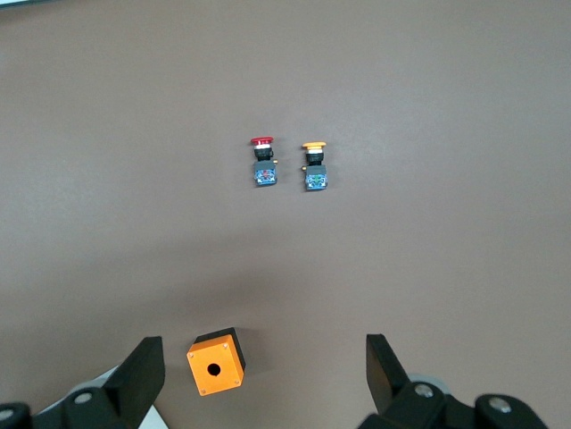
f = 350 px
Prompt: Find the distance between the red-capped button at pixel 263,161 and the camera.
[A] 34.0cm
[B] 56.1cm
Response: B

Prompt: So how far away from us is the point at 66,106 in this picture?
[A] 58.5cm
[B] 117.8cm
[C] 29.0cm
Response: A

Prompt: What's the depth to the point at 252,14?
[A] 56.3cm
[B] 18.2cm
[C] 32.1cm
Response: A

